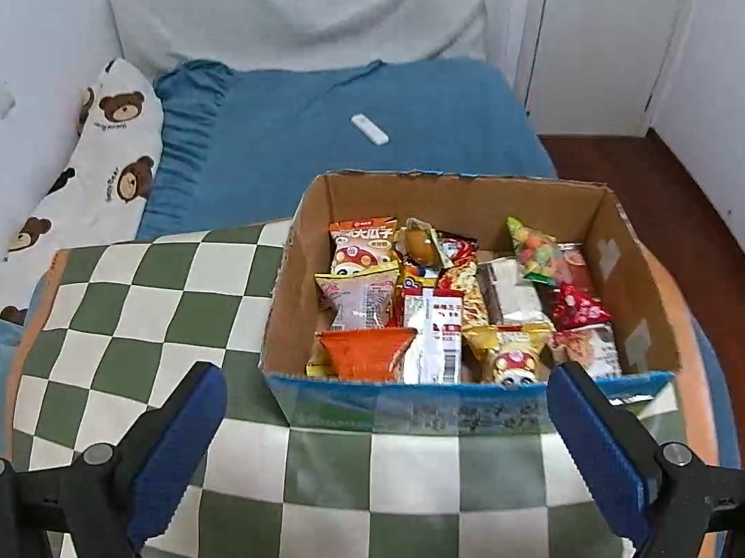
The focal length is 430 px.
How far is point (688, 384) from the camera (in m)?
0.341
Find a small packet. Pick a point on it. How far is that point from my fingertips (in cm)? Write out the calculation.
Where the fingertips would meet: at (383, 352), depth ≈ 13.1 cm
Small packet: at (360, 244), depth ≈ 46.3 cm
Forward = object depth − fingertip depth = 46.3 − 13.1 = 33.2 cm
Right of the fingertips ≈ -2.6 cm
Down from the fingertips ≈ -3.1 cm
Total distance = √(forward² + right² + down²) = √(33.2² + (-2.6)² + (-3.1)²) = 33.4 cm
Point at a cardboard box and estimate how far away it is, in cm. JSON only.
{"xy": [568, 210], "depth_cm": 46.0}
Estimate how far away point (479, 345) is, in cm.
37.1
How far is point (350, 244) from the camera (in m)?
0.462
